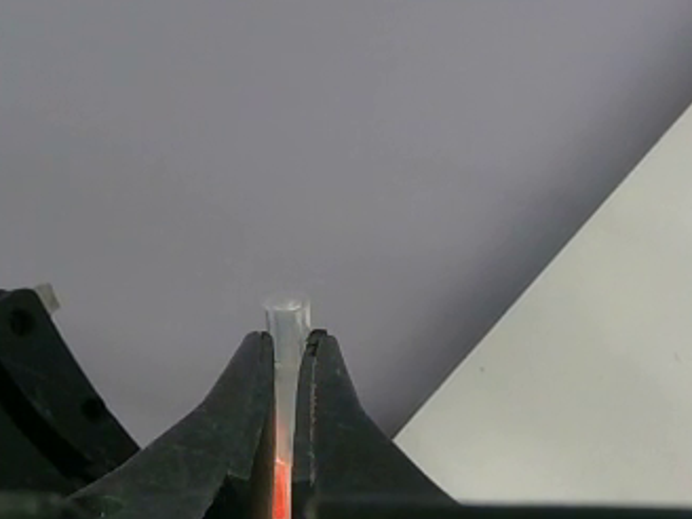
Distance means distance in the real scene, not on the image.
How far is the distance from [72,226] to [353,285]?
0.226 metres

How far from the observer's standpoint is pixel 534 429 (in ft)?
1.865

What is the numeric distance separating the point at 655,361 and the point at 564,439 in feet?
0.251

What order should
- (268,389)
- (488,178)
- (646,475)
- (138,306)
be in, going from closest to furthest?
1. (268,389)
2. (646,475)
3. (138,306)
4. (488,178)

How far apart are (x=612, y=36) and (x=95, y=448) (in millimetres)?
598

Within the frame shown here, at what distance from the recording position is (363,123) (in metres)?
0.651

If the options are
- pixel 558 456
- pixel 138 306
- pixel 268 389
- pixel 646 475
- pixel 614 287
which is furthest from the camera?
pixel 138 306

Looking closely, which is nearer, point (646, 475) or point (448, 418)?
point (646, 475)

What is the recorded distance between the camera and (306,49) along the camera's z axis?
2.047 ft

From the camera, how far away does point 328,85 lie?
635 mm

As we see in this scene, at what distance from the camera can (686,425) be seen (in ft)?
1.568

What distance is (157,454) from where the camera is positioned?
0.090 meters

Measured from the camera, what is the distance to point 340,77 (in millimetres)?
636

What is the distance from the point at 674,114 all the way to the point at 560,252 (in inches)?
6.72

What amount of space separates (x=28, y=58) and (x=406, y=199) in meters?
0.305

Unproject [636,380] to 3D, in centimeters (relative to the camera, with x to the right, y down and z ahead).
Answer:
(18.3, 7.7, 52.9)

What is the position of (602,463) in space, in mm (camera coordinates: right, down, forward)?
(155, 123, 506)

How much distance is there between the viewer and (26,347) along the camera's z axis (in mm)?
227

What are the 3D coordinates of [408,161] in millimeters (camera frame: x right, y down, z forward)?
(50, -79, 669)

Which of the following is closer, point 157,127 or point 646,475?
point 646,475

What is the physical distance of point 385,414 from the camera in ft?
2.369

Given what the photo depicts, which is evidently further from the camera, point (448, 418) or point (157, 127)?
point (448, 418)

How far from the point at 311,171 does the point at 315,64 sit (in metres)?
0.083
